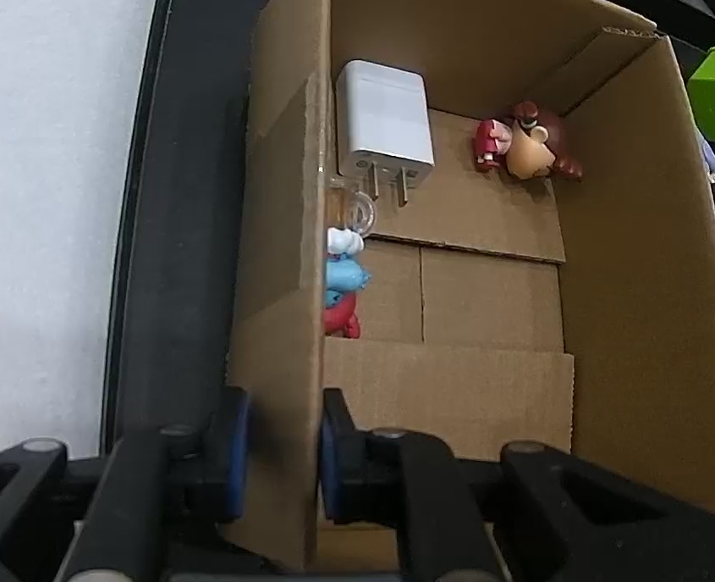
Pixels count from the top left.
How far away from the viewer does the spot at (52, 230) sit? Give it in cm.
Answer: 22.0 cm from the camera.
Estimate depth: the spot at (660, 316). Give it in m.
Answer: Around 0.228 m.
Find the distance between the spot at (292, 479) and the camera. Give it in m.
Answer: Looks like 0.132 m.
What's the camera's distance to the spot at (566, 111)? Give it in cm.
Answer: Its depth is about 28.1 cm.
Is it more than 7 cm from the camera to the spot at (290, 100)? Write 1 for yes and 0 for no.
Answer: 1
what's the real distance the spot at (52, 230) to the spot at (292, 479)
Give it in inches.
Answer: Estimated: 5.9 in.
